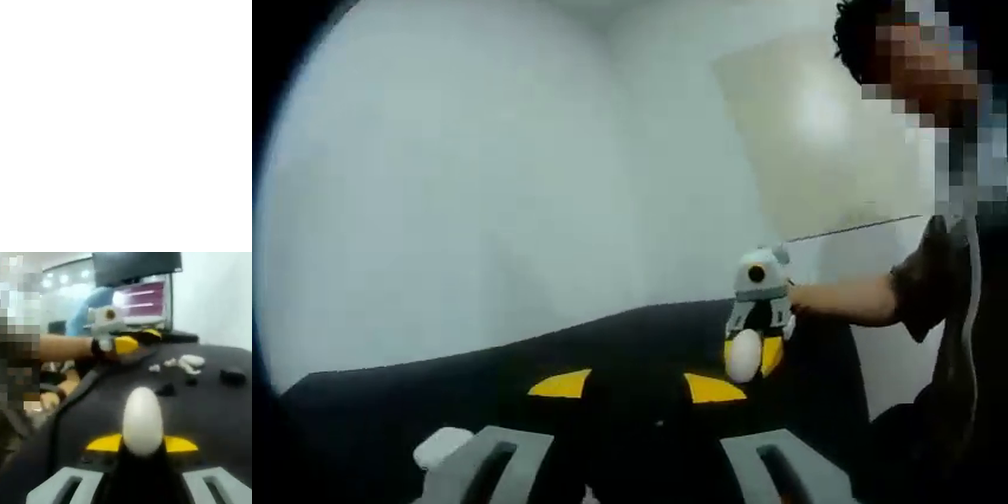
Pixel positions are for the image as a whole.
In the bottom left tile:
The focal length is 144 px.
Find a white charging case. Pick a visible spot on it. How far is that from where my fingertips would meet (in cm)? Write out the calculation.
Where the fingertips would meet: pixel (155, 428), depth: about 12.8 cm
White charging case: pixel (143, 421), depth: about 8.8 cm
Ahead = object depth - fingertip depth = 8.8 - 12.8 = -4.0 cm
Right of the fingertips: about -1.1 cm
Down from the fingertips: about -2.3 cm
Straight-line distance = sqrt(ahead^2 + right^2 + down^2) = sqrt((-4.0)^2 + (-1.1)^2 + (-2.3)^2) = 4.7 cm
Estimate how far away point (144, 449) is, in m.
0.082
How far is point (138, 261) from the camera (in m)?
0.629
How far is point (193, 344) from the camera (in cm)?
70.9
